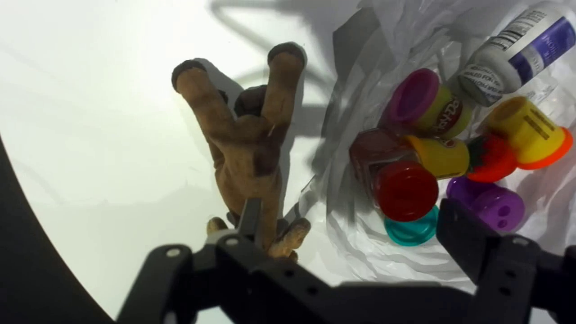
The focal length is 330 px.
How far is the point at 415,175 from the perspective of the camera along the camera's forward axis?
22.9 centimetres

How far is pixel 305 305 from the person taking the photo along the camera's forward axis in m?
0.08

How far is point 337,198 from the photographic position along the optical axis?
0.31m

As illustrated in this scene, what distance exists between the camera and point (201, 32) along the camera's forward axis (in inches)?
11.46

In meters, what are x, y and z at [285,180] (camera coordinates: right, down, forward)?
(-0.005, 0.017, 0.345)

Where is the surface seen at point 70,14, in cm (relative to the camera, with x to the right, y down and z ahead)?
(-18.6, -12.7, 28.0)

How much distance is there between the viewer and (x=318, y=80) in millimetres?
311

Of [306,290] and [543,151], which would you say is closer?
[306,290]

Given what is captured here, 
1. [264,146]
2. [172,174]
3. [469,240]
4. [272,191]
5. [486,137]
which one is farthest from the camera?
[172,174]

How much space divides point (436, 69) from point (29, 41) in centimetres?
36.3

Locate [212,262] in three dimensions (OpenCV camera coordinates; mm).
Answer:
(-26, 33, 111)

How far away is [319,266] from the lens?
0.39 metres

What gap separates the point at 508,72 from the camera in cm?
26.9

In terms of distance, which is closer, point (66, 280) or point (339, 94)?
point (339, 94)

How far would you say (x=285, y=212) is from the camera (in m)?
0.36

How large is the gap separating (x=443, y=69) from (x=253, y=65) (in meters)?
0.18

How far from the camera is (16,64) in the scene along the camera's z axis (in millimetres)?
292

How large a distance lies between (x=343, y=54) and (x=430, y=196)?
151 millimetres

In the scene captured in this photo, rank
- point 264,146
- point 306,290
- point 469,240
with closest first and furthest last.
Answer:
1. point 306,290
2. point 469,240
3. point 264,146

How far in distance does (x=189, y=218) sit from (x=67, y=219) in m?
0.13

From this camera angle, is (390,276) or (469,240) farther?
(390,276)

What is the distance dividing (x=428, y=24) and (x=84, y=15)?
282 millimetres

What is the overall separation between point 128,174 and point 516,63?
36.5 centimetres
